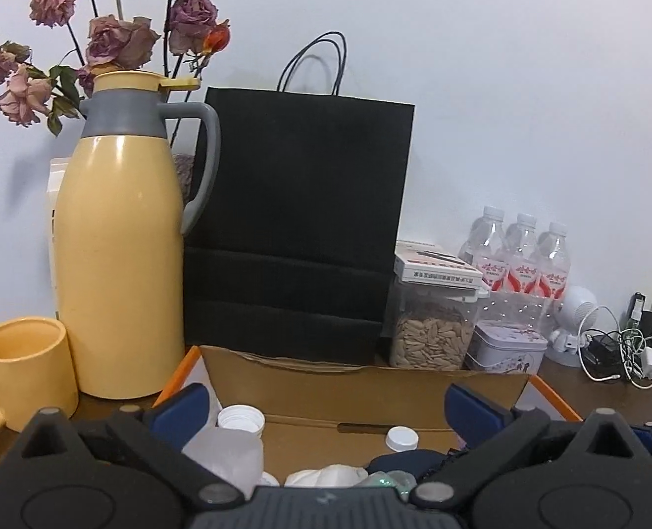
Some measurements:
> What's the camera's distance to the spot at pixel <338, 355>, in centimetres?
approximately 44.7 cm
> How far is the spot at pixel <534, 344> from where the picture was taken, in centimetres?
approximately 43.6 cm
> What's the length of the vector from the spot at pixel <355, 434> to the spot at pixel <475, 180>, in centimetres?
approximately 40.8 cm
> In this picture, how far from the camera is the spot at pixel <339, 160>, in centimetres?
approximately 41.0 cm
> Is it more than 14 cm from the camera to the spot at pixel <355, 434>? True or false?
true
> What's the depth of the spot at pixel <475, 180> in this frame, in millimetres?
approximately 524 mm
